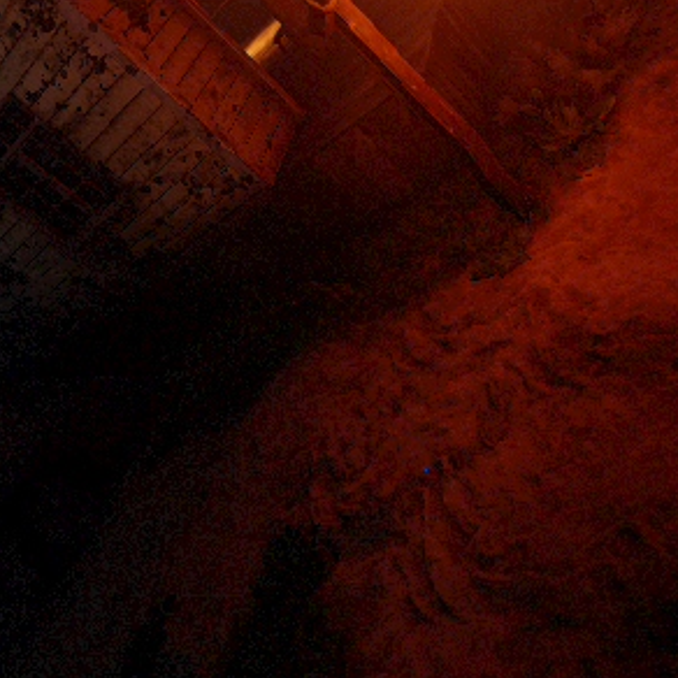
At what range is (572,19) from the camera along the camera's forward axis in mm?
6981

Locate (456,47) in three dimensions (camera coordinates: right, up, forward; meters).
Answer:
(1.16, 2.88, 7.18)

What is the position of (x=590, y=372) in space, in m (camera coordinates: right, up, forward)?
(1.40, -0.18, 4.14)

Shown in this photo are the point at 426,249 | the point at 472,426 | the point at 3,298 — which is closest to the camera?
the point at 472,426

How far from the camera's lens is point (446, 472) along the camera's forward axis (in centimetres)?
448

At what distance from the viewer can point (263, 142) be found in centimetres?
754

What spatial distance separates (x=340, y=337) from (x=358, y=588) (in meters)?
2.60

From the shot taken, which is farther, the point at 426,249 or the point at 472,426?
the point at 426,249

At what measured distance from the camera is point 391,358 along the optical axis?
5.75m

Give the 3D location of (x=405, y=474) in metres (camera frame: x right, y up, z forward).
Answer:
(0.43, -0.86, 4.81)

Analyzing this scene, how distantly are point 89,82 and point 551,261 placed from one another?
183 inches

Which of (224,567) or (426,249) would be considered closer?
(224,567)

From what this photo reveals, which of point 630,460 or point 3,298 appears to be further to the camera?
point 3,298

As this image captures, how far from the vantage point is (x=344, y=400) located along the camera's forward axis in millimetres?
5876

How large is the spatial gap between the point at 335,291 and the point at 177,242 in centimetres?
226

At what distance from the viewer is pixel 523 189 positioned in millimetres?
5705

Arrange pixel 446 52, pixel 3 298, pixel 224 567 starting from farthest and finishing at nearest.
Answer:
pixel 3 298, pixel 446 52, pixel 224 567

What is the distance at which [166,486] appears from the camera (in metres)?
7.36

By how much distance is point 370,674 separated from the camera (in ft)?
13.0

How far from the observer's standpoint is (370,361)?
19.5 ft

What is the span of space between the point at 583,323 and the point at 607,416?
75 cm

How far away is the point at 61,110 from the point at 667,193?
18.4ft

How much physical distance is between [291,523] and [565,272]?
258 centimetres
